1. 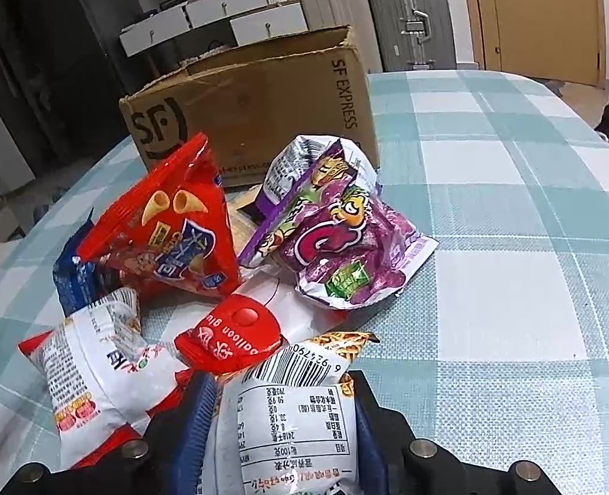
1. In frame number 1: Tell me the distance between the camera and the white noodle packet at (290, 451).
0.08 meters
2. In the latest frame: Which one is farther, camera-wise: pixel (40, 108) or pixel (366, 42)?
Pixel (40, 108)
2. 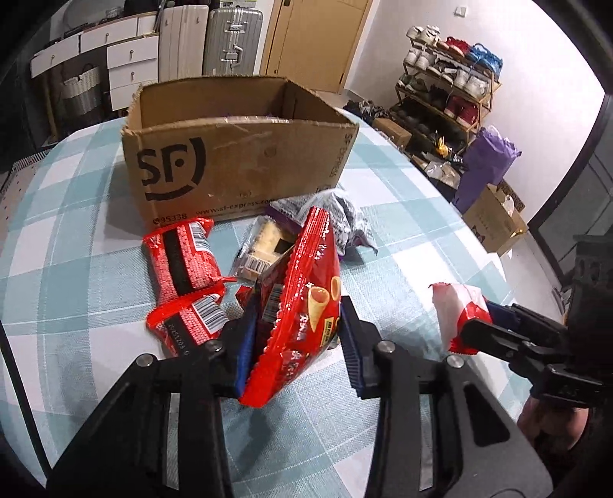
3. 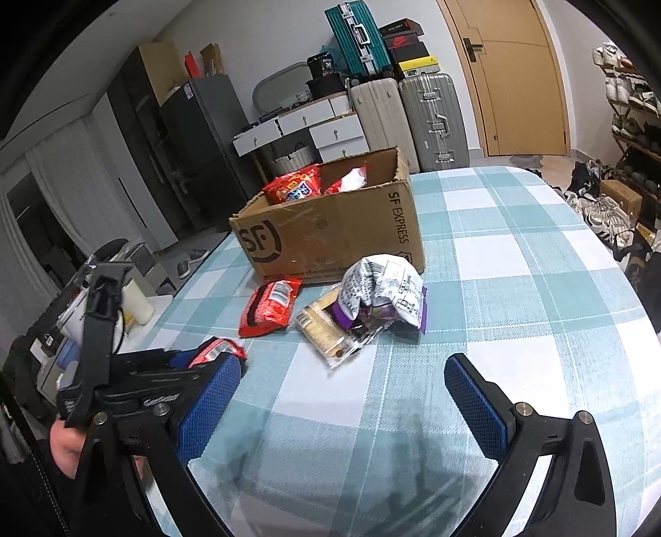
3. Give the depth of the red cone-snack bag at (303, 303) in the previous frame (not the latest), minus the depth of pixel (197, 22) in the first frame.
-1.39 meters
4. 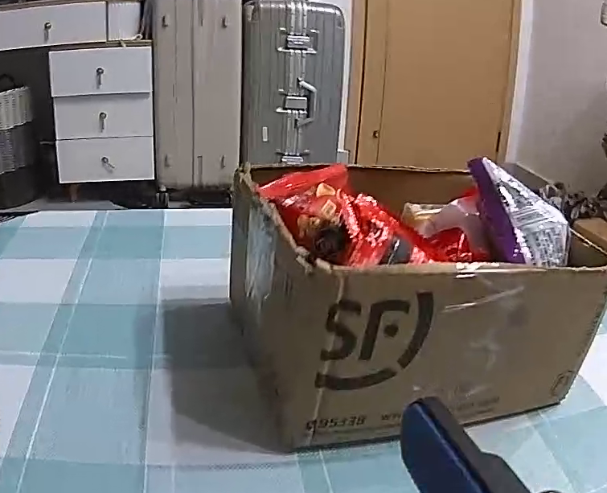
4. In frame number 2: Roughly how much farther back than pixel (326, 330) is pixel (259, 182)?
0.10 meters
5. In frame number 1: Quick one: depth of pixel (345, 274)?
0.16 meters
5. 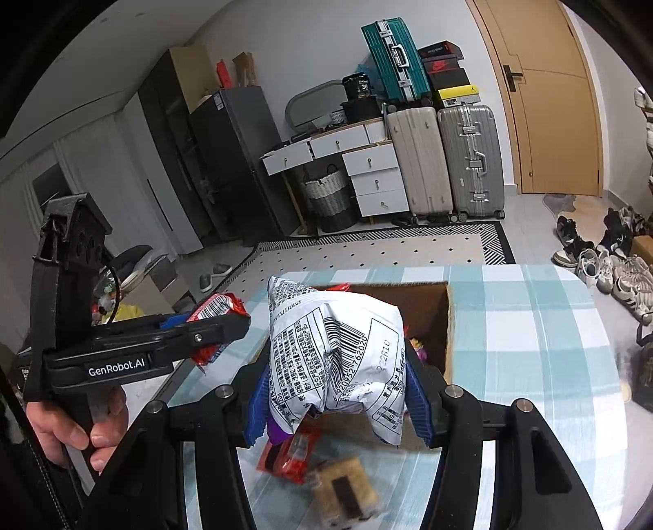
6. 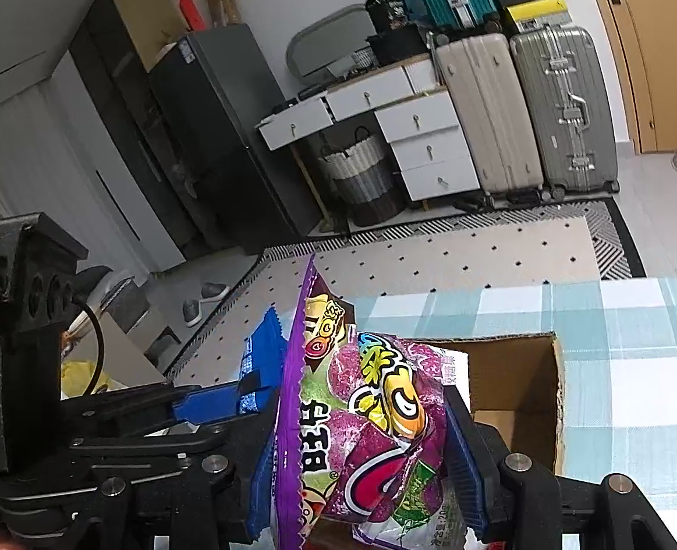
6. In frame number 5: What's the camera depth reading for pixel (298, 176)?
1.95 meters
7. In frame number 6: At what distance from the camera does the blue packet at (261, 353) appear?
0.17 meters
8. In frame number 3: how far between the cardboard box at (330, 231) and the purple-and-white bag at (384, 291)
0.09 meters
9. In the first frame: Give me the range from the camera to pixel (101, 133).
1.98 meters
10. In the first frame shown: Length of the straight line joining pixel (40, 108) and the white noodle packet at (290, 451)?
2.81 meters
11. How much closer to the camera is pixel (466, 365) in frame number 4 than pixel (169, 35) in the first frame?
1.28 meters
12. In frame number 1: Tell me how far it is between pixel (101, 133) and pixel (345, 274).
2.37 meters
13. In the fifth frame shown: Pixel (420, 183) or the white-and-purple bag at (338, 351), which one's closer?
The white-and-purple bag at (338, 351)
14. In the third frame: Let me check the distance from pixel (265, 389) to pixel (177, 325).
0.25 meters
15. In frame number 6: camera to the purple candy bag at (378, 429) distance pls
0.09 meters
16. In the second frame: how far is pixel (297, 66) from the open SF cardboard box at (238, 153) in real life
2.28 meters
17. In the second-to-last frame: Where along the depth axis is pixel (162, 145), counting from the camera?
1.92 meters
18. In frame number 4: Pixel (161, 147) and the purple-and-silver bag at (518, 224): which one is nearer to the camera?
The purple-and-silver bag at (518, 224)
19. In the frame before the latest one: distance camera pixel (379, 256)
1.42 meters
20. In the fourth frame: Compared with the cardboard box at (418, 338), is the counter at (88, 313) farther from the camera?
Yes
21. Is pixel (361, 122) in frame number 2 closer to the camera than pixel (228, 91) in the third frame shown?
Yes
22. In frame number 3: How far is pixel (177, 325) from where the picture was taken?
0.35 meters
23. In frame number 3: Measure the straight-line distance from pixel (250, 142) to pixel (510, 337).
1.96 meters
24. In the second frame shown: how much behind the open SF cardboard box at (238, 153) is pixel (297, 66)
1.64 meters
